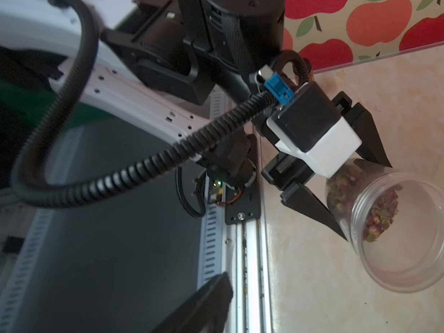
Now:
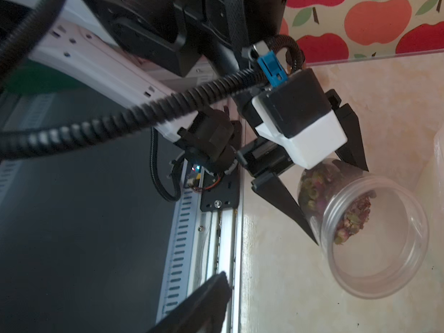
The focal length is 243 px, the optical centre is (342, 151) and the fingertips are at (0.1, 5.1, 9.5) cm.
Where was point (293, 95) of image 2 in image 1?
[302, 110]
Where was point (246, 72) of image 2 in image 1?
[256, 98]
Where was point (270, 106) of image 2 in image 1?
[283, 126]
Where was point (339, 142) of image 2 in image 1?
[354, 147]
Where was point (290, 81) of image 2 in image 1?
[297, 98]
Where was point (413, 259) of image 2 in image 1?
out of view
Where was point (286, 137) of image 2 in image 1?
[303, 152]
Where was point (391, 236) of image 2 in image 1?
[421, 227]
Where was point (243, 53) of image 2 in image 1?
[250, 79]
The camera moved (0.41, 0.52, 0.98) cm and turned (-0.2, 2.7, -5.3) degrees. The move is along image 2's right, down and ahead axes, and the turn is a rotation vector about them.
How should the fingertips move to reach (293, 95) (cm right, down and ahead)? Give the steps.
Same point in image 1: (302, 110)
Lens distortion: small, but non-square pixels can throw off triangulation
Depth by eye: about 13.2 cm
Right of the camera: about -2.7 cm
Down from the camera: about -2.8 cm
Offset = (right, down, depth) - fingertips = (-2.7, -2.8, 13.2) - (0.1, 5.1, 9.5) = (-2.8, -7.9, 3.7) cm
Between the fingers? no
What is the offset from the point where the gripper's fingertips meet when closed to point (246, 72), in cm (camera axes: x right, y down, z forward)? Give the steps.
Same point in image 1: (256, 98)
Lens distortion: small, but non-square pixels can throw off triangulation
Depth by eye: about 14.0 cm
Right of the camera: about -5.5 cm
Down from the camera: about -4.2 cm
Offset = (right, down, depth) - fingertips = (-5.5, -4.2, 14.0) - (0.1, 5.1, 9.5) = (-5.6, -9.3, 4.5) cm
Between the fingers? no
